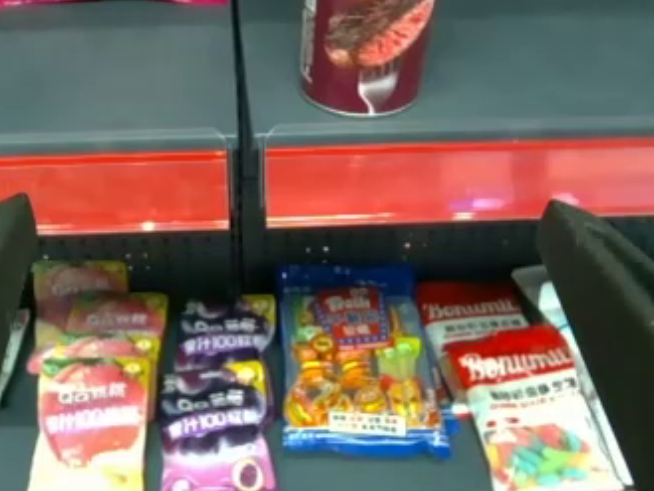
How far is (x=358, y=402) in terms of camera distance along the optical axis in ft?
2.151

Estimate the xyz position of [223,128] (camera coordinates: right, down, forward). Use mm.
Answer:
(-52, -59, 325)

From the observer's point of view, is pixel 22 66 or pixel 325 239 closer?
pixel 22 66

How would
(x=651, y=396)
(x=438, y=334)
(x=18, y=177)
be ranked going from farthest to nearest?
(x=438, y=334), (x=18, y=177), (x=651, y=396)

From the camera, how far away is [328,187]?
1.082 ft

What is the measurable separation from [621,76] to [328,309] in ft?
1.290

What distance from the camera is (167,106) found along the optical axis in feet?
1.114

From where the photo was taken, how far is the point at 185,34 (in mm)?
413

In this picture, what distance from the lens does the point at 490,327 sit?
74.3cm

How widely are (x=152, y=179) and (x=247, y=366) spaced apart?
40.5cm

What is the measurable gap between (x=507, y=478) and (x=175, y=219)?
47.1 centimetres

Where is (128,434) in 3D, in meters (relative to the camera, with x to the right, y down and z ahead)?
(-0.193, 0.184, 0.615)

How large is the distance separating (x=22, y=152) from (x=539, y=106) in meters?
0.267

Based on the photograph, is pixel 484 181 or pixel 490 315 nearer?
pixel 484 181

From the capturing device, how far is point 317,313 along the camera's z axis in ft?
2.308

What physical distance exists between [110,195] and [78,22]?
178 mm

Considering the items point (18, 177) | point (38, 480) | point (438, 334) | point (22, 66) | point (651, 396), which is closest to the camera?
point (651, 396)

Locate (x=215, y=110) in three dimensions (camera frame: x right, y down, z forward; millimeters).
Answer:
(-59, -71, 340)

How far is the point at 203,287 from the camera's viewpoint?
29.47 inches

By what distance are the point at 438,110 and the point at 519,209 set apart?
0.066 meters

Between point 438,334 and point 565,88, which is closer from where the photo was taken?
point 565,88

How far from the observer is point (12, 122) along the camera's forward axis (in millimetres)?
319

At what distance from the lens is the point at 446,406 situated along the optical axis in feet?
2.247
